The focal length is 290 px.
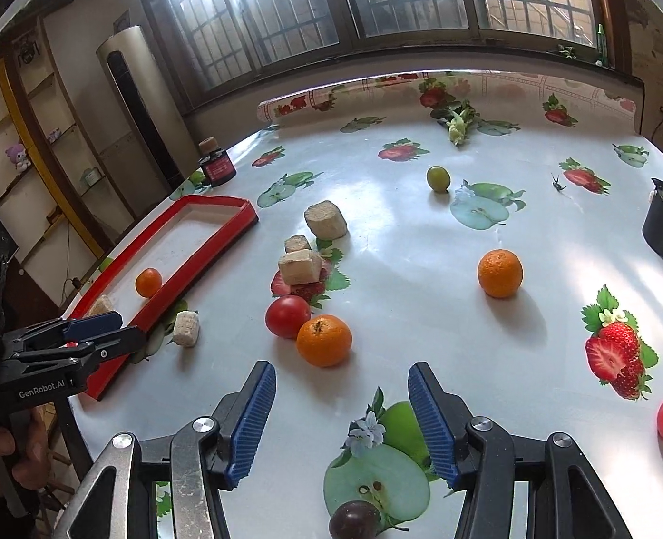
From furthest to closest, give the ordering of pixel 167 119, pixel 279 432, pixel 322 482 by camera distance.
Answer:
pixel 167 119
pixel 279 432
pixel 322 482

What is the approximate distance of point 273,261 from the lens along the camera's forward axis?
0.292 metres

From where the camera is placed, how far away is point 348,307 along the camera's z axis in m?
0.223

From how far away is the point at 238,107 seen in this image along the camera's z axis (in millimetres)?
1649

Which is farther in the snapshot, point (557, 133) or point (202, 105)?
point (202, 105)

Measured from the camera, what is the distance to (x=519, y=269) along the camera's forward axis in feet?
0.567

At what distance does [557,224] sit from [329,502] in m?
0.298

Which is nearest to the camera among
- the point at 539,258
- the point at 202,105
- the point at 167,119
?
the point at 539,258

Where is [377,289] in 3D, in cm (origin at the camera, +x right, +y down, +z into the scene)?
(3.6, 1.6, 22.7)

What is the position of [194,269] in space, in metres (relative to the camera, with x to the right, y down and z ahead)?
(-0.150, -0.001, 0.297)

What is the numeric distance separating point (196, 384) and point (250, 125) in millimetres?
1895

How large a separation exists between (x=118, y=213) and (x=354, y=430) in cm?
231.2

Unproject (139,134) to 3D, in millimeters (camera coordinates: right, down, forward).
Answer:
(-1337, -964, 1562)

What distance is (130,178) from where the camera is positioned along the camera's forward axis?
5.624 ft

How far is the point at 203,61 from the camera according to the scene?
5.504 ft

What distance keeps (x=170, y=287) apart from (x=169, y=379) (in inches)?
3.88

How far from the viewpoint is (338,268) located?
0.257m

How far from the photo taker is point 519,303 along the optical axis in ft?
0.589

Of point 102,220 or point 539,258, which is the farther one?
point 102,220

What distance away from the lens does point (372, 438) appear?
0.148 m

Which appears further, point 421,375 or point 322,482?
point 322,482

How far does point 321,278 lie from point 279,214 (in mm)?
139

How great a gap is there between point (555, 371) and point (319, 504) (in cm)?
16.4
